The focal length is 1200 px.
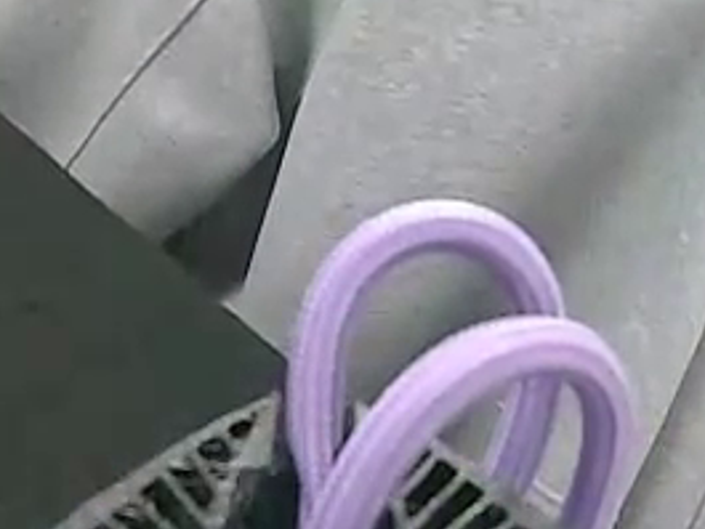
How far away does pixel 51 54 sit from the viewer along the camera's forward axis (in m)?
0.815

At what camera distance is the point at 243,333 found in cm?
61.1

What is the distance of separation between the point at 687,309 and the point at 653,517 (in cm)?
15.1

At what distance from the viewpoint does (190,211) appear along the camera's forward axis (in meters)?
0.851

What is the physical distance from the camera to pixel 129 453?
20.89 inches

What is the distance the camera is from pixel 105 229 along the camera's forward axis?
630 mm

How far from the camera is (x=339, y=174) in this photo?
753mm

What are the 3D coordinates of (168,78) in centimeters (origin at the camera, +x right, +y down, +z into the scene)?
(-12.1, -12.3, 79.9)

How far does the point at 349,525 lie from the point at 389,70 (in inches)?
24.18

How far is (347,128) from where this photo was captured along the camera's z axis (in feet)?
2.431

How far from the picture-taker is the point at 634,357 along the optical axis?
0.722 meters

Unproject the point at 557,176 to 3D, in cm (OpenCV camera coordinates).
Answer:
(12.2, -5.2, 71.5)

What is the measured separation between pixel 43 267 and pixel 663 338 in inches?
14.12

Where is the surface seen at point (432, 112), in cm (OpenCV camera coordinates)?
(4.8, -9.0, 71.3)

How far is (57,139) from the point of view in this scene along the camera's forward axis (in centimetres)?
84.2
